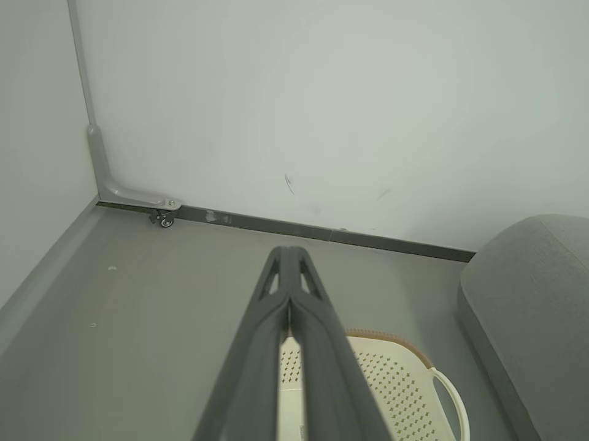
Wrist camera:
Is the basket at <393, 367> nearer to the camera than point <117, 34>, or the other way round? the basket at <393, 367>
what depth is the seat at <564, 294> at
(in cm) around 48.9 centimeters
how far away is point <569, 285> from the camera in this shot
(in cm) around 49.0 centimeters
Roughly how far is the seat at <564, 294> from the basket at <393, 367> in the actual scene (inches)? around 12.3 inches
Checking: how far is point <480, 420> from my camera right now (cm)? around 58.4 centimeters
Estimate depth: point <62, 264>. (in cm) around 68.1 centimeters
